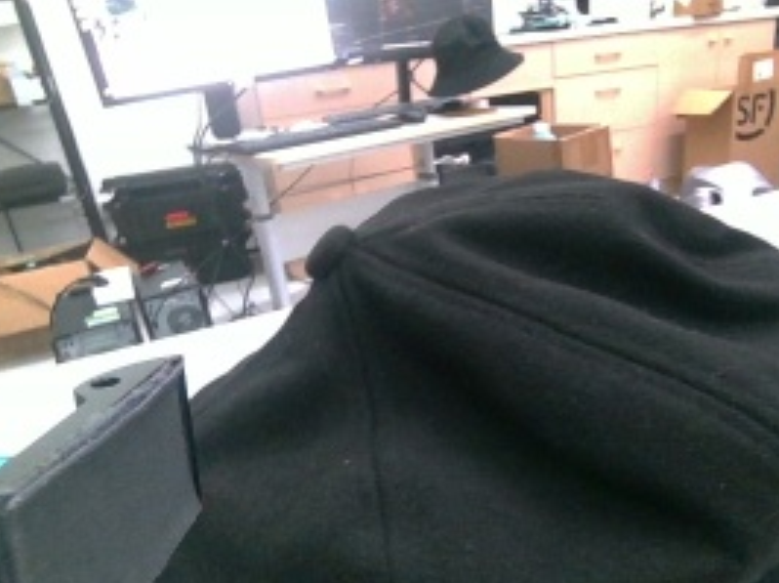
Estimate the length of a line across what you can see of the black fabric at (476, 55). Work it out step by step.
Actual size ~ 23.6 cm
Edges: (434, 55), (522, 55)
Apparent size = 522 - 434 = 88 px
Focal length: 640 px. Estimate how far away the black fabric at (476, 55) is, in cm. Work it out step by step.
Depth = focal length * actual size / apparent size = 640 * 23.6 / 88 = 171.6 cm
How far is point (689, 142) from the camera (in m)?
3.004
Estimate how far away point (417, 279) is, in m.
0.178
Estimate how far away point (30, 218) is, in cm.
271.3
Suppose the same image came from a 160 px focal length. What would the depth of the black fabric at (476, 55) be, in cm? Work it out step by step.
Depth = focal length * actual size / apparent size = 160 * 23.6 / 88 = 42.9 cm
